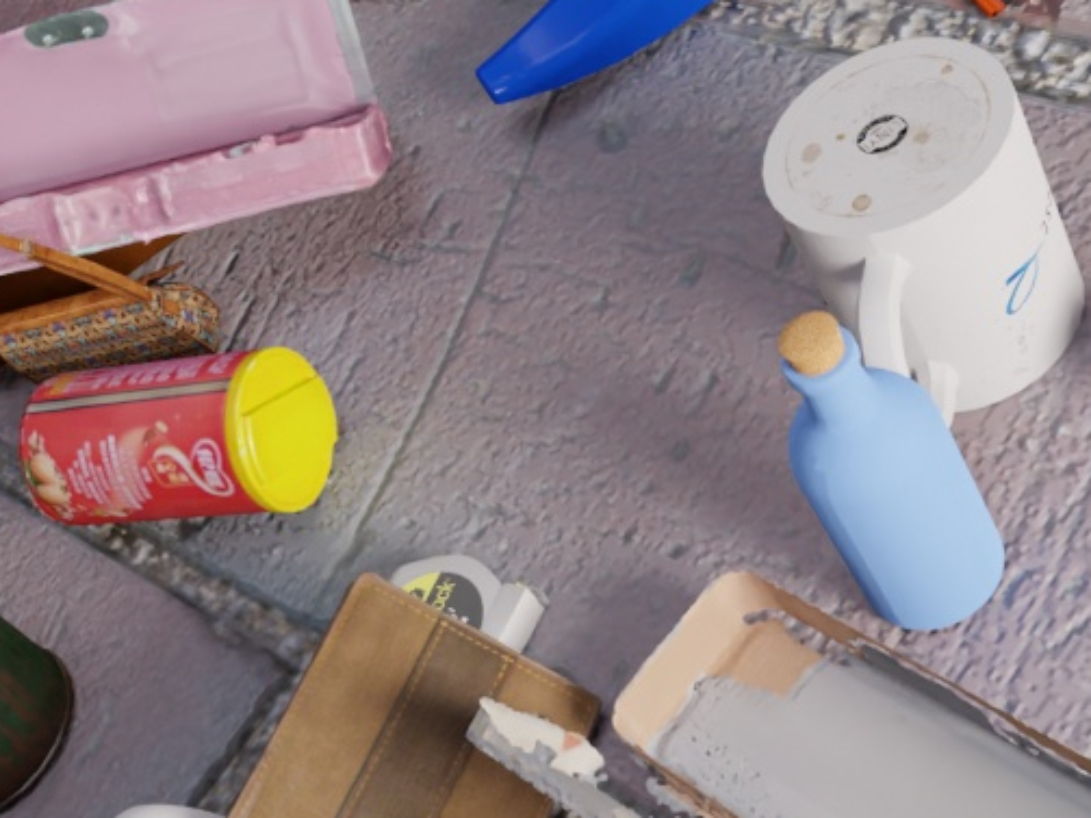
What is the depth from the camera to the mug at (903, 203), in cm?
66.8
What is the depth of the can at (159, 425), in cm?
83.2
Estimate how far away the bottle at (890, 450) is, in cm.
61.5
